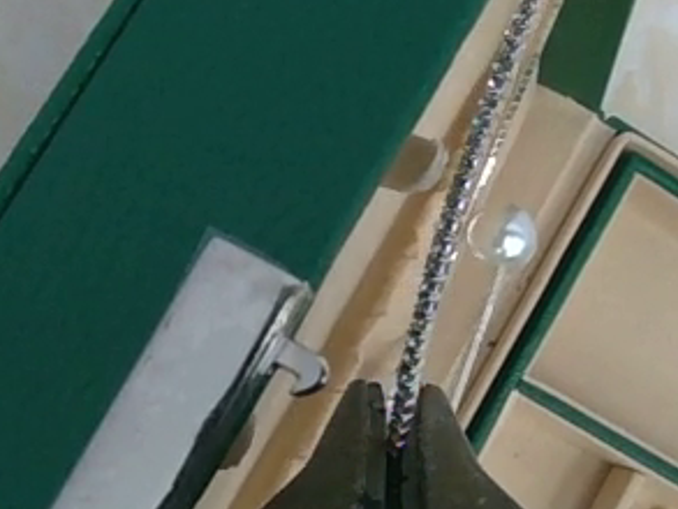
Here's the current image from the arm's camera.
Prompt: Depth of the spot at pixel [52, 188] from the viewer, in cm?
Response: 10.6

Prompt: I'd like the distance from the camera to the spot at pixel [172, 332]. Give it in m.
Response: 0.102

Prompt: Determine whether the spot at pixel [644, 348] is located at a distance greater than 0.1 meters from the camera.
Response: Yes

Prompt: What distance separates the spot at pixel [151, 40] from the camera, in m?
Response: 0.108

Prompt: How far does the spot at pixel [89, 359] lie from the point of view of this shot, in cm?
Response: 10.3

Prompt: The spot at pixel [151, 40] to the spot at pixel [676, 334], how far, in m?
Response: 0.200

